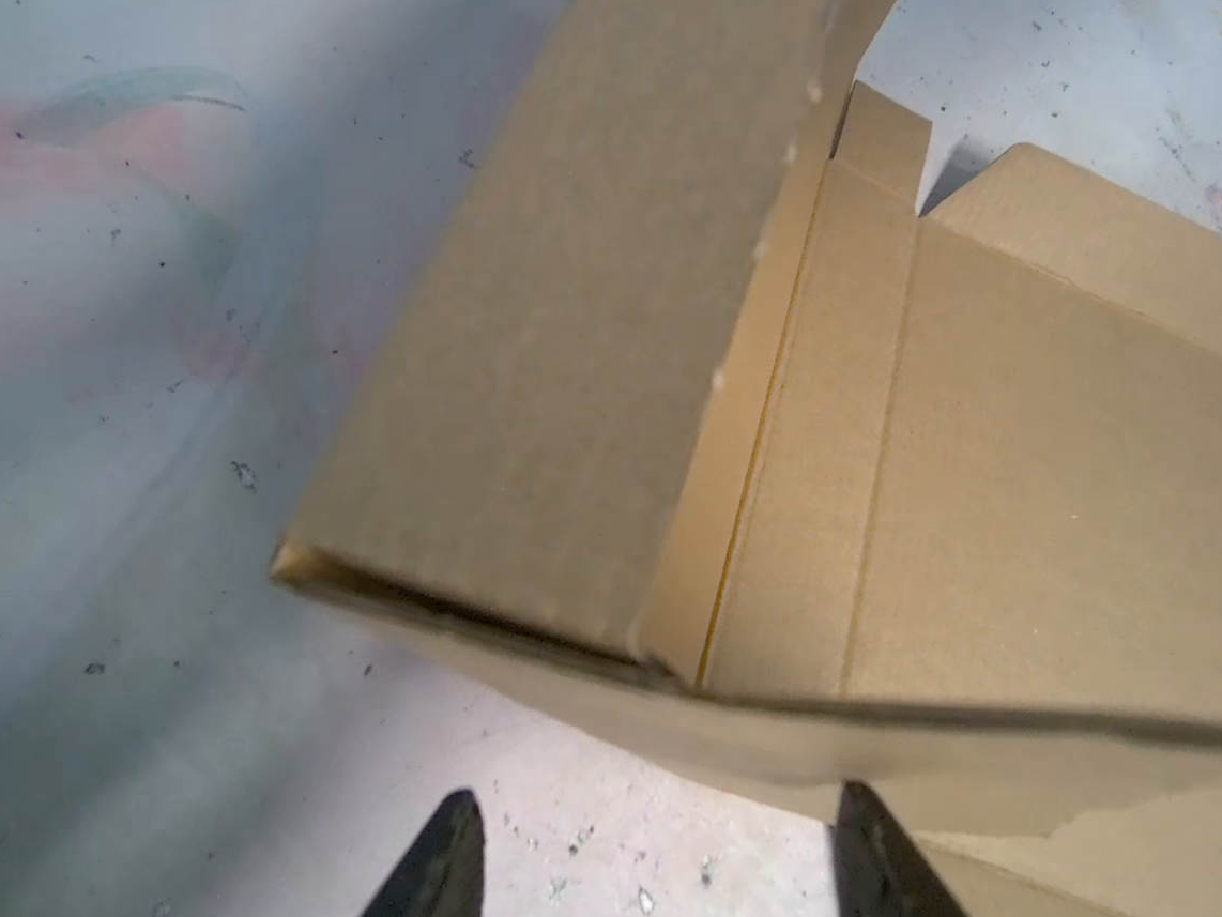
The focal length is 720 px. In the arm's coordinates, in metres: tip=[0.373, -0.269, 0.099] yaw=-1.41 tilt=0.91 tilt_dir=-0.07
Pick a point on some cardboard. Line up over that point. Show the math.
Cardboard: pixel (833, 486)
Going straight down, the gripper lands at: (538, 784)
Error right in the image ≈ 0.084 m
Error up in the image ≈ 0.074 m
Image right, in the arm's axes = (cos(yaw), sin(yaw)) = (cos(-1.41), sin(-1.41)) = (0.160, -0.987)
Image up, in the arm's axes = (-sin(yaw), cos(yaw)) = (0.987, 0.160)
Move = error right × image right + error up × image up = 0.084 × (0.160, -0.987) + 0.074 × (0.987, 0.160) = (0.086, -0.071) m
Target = tip + move = (0.373, -0.269) + (0.086, -0.071) = (0.459, -0.340) m
Distance to move = √(0.086² + (-0.071)²) = 0.112 m
Lined up before moving (within 0.02 m)? 0.112 ≥ 0.02, so no
